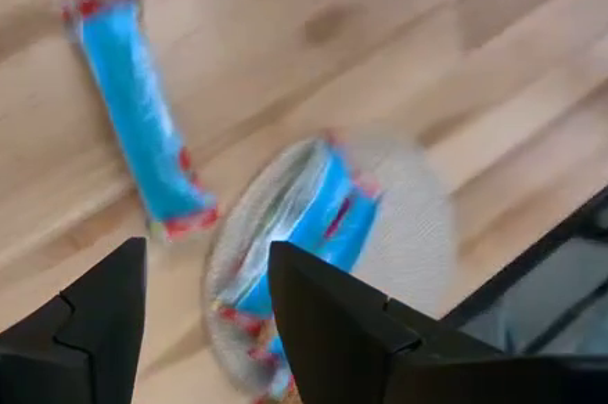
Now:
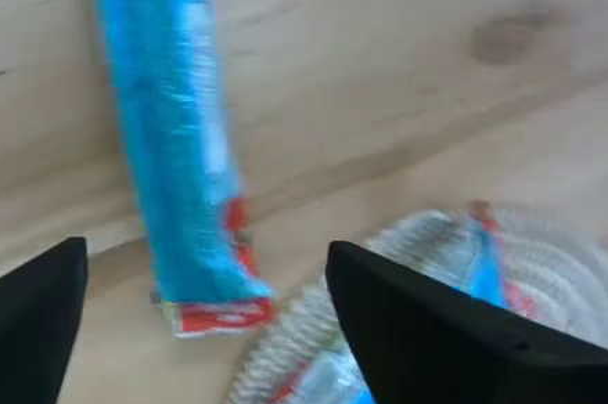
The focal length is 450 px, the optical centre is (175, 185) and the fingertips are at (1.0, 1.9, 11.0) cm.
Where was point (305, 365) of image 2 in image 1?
[246, 252]
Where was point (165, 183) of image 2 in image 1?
[142, 147]
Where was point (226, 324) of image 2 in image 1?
[194, 228]
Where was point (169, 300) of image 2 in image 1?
[158, 221]
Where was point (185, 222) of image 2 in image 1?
[158, 167]
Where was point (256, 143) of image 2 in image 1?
[189, 116]
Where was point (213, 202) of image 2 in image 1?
[171, 154]
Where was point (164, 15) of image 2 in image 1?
[124, 55]
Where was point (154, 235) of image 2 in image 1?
[140, 182]
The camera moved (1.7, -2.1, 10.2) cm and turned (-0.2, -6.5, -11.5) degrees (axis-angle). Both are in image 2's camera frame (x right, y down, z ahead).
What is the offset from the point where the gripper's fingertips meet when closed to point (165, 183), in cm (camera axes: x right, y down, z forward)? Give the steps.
Same point in image 1: (142, 147)
Lens distortion: small
Corrected for the turn = (142, 147) rotated by (0.2, 6.5, 11.5) degrees = (201, 145)
Disparity in y = 145 - 183 = -38 px
Pixels from centre = 145 - 185 = -40 px
Depth = (focal length × move down - pixels from centre × move ahead) / disparity = (450 × (-2.1) - (-40) × 10.2) / (-38) = (-945 - (-408)) / (-38) = -537 / (-38) = 14.1 cm
Right of the camera = (x - centre x) × depth / focal length = (165 - 175) × 14.1 / 450 = -0.3 cm
Down from the camera = (y - centre y) × depth / focal length = (183 - 185) × 14.1 / 450 = -0.1 cm
Offset = (right, down, depth) - fingertips = (-0.3, -0.1, 14.1) - (1.0, 1.9, 11.0) = (-1.3, -2.0, 3.1) cm
Between the fingers? no
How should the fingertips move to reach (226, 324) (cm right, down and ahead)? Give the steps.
Same point in image 1: (194, 228)
Lens distortion: small
Corrected for the turn = (194, 228) rotated by (0.2, 6.5, 11.5) degrees = (236, 235)
Disparity in y = 235 - 324 = -89 px
Pixels from centre = 235 - 185 = 50 px
Depth = (focal length × move down - pixels from centre × move ahead) / disparity = (450 × (-2.1) - 50 × 10.2) / (-89) = (-945 - 510) / (-89) = -1455 / (-89) = 16.3 cm
Right of the camera = (x - centre x) × depth / focal length = (226 - 175) × 16.3 / 450 = 1.8 cm
Down from the camera = (y - centre y) × depth / focal length = (324 - 185) × 16.3 / 450 = 5.0 cm
Offset = (right, down, depth) - fingertips = (1.8, 5.0, 16.3) - (1.0, 1.9, 11.0) = (0.8, 3.1, 5.3) cm
Between the fingers? no
